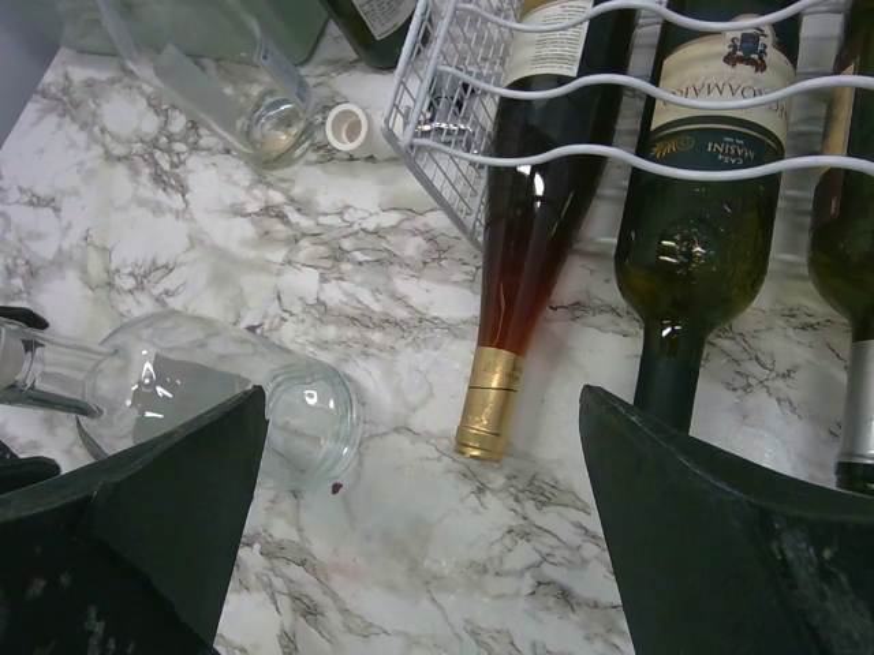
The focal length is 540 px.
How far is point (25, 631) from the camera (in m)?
0.066
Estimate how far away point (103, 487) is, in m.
0.082
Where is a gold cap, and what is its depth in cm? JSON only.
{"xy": [496, 375], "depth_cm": 30.1}
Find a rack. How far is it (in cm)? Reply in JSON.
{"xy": [447, 89], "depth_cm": 39.9}
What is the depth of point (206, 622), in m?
0.111
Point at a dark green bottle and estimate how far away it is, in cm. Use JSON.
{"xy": [693, 249], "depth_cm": 25.8}
